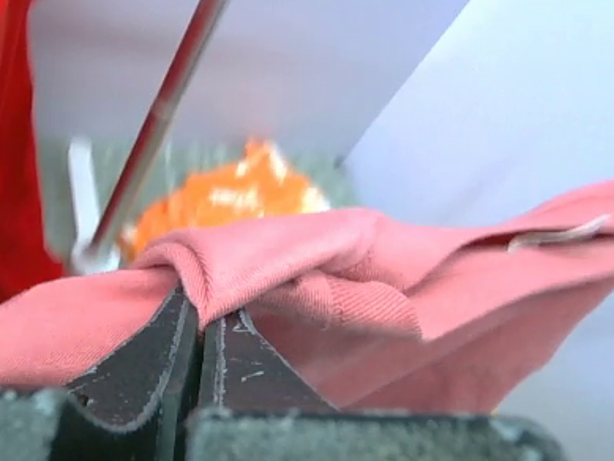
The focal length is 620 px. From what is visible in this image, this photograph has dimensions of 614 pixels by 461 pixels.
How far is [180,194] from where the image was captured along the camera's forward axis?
0.81m

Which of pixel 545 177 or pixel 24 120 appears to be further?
pixel 545 177

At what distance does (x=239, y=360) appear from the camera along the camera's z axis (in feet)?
0.30

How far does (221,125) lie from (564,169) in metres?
0.48

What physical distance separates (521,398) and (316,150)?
1.638ft

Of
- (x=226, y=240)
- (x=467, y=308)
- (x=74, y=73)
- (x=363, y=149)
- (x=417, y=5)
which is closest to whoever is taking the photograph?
(x=226, y=240)

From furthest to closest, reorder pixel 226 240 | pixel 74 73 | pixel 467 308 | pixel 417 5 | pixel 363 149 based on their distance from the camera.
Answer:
1. pixel 363 149
2. pixel 417 5
3. pixel 74 73
4. pixel 467 308
5. pixel 226 240

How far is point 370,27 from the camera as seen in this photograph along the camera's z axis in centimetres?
89.4

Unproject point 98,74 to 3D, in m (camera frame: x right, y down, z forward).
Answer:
(-0.265, -0.198, 0.758)

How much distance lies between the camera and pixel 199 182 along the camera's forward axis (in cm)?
84.6

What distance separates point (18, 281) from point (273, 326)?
520 mm

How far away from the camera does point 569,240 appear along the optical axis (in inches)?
9.40

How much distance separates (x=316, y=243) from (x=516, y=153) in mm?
799

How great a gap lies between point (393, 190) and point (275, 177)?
22.3 centimetres

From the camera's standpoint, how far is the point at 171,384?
8.3 centimetres

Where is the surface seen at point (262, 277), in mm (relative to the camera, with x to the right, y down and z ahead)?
(-9, 10, 128)

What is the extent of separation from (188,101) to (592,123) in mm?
527

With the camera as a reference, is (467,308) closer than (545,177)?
Yes

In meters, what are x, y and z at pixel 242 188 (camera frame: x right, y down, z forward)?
(-0.093, -0.060, 0.874)

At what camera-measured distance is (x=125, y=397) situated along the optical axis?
0.08 m

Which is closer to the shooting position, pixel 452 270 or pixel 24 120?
pixel 452 270

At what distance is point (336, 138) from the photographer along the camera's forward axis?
1074mm

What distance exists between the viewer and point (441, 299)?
17.6 centimetres
